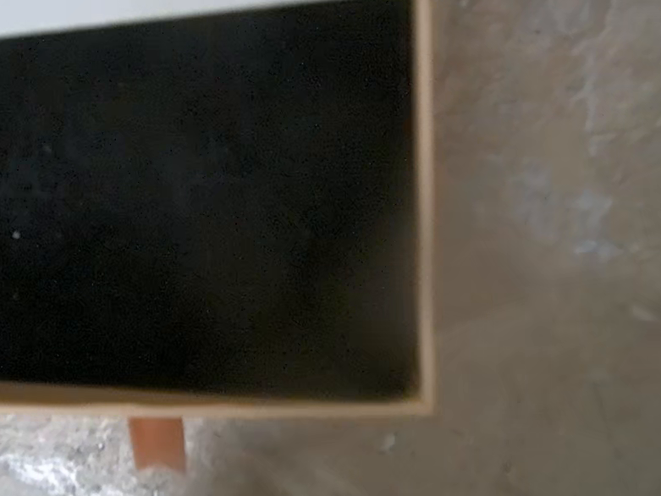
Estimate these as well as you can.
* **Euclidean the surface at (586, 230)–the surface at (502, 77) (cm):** 3
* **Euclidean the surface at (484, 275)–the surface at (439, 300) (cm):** 1
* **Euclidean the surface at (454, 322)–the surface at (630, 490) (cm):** 4
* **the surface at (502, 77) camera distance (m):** 0.11
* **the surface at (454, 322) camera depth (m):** 0.12
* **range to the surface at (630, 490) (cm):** 12
